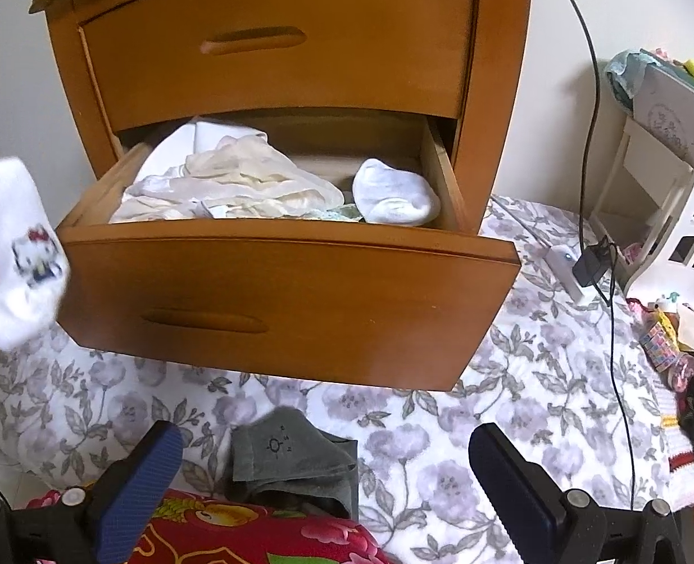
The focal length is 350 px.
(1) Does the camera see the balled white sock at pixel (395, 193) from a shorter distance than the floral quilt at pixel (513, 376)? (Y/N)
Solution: Y.
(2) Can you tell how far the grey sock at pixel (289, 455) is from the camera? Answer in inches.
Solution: 12.1
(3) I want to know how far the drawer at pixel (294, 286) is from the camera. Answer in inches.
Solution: 7.5
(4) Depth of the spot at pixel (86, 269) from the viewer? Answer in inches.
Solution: 7.5
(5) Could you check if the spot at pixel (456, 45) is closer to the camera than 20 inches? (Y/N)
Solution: Y.
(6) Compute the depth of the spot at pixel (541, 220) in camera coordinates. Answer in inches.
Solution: 25.4
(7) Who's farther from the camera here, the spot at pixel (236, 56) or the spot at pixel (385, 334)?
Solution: spot at pixel (236, 56)
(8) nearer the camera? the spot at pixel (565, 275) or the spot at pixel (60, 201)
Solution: spot at pixel (565, 275)
